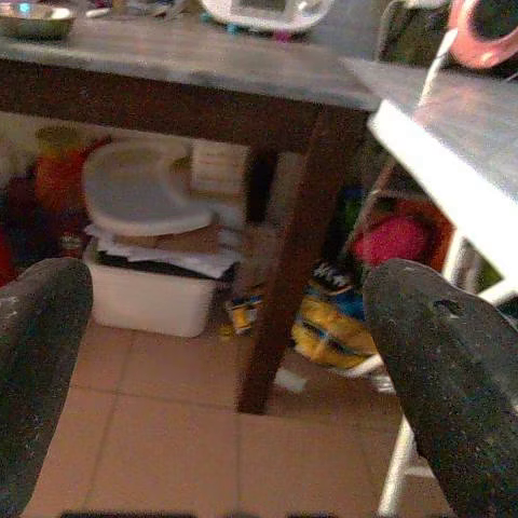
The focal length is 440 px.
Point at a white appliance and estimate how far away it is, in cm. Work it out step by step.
Position in the image: (261, 15)
Edges: (213, 16), (324, 16)
Apparent size = 324 - 213 = 111 px
Physical size ≈ 21.1 cm
Distance = focal length × physical size / apparent size = 440 × 21.1 / 111 = 83.6 cm
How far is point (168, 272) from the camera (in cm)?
100.6
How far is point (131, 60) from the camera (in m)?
0.528
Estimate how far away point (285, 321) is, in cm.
79.7
